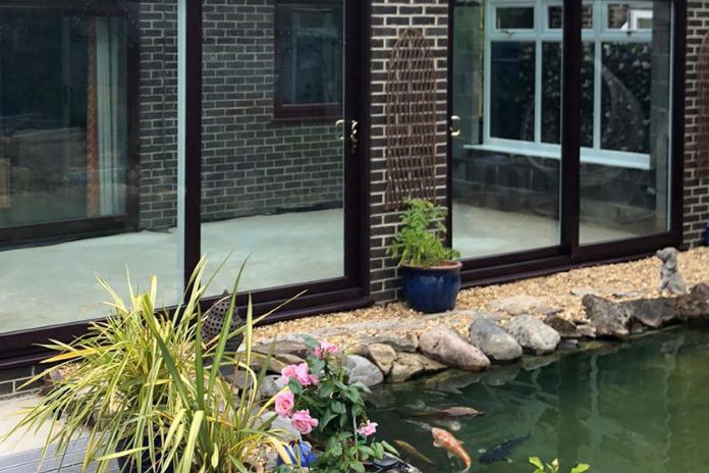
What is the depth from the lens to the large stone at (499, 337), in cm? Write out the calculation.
Opposite edges: (472, 321), (517, 360)
Actual span parallel to the image plane: about 40.3 cm
Span in the image = sqrt((517 - 472)^2 + (360 - 321)^2) = 60 px
Focal length: about 1120 px
Depth = focal length * actual span / span in the image = 1120 * 40.3 / 60 = 752.3 cm
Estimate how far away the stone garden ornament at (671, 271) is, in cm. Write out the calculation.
Opposite edges: (664, 248), (676, 295)
Actual span parallel to the image plane: about 38.4 cm
Span in the image = sqrt((676 - 664)^2 + (295 - 248)^2) = 49 px
Depth = focal length * actual span / span in the image = 1120 * 38.4 / 49 = 877.7 cm
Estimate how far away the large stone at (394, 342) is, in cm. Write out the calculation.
Opposite edges: (375, 341), (417, 341)
Actual span parallel to the image plane: about 27.9 cm
Span in the image = 417 - 375 = 42 px
Depth = focal length * actual span / span in the image = 1120 * 27.9 / 42 = 744.0 cm
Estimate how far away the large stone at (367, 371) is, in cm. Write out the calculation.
Opposite edges: (345, 364), (383, 379)
Actual span parallel to the image plane: about 25.8 cm
Span in the image = sqrt((383 - 345)^2 + (379 - 364)^2) = 41 px
Depth = focal length * actual span / span in the image = 1120 * 25.8 / 41 = 704.8 cm
